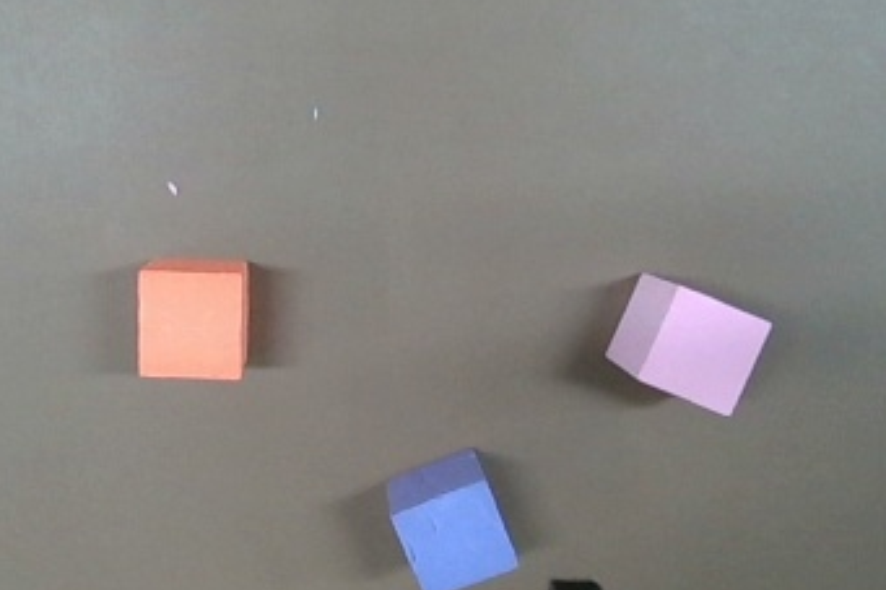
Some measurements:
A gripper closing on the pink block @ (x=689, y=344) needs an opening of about three inches.
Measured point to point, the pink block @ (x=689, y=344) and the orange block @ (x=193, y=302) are eleven inches apart.
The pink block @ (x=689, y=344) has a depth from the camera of twenty-three inches.
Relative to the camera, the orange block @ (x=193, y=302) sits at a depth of twenty-three inches.
